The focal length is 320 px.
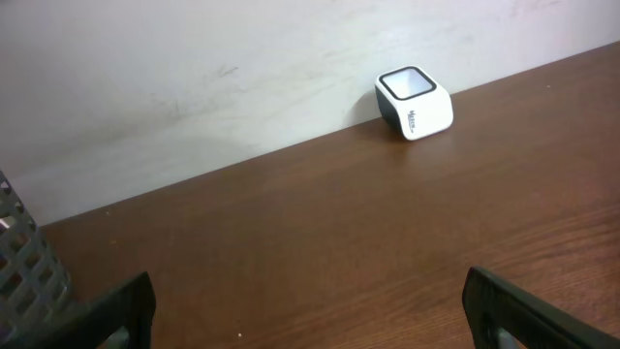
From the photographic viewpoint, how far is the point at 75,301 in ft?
1.227

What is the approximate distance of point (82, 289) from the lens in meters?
0.411

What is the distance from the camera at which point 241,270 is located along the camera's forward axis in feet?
1.183

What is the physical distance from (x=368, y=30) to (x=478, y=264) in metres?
0.438

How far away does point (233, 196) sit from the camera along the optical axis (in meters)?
0.518

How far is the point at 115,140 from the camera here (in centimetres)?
57.9

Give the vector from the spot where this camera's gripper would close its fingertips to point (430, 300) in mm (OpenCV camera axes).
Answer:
(103, 73, 172)

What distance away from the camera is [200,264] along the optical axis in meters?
0.392

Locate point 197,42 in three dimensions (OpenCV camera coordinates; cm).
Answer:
(-19.1, -22.3, 52.7)

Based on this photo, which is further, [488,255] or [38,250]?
[38,250]

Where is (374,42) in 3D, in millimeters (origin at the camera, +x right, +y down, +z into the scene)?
(115, -241, 569)

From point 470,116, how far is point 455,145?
0.344ft

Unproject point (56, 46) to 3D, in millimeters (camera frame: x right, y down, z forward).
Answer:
(-408, -207, 499)

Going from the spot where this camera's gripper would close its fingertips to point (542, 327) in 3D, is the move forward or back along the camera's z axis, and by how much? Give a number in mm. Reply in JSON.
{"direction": "back", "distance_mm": 31}

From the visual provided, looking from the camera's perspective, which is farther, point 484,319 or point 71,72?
point 71,72

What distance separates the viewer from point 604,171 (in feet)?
1.111

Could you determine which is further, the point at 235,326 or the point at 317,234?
the point at 317,234

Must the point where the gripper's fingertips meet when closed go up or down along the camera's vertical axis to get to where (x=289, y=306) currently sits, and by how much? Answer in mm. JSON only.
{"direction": "down", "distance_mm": 92}

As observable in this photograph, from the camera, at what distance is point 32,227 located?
0.323 meters

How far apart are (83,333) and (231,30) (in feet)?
1.780

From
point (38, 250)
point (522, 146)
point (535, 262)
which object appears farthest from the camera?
point (522, 146)

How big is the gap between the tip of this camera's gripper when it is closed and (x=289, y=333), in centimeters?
21.0

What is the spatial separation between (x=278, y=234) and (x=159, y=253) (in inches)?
6.92

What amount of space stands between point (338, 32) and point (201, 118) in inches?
11.59

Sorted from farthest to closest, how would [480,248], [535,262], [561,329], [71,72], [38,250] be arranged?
[71,72] > [38,250] > [480,248] > [535,262] > [561,329]

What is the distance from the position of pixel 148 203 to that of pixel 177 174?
79 millimetres

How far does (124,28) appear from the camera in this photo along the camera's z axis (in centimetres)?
50.2
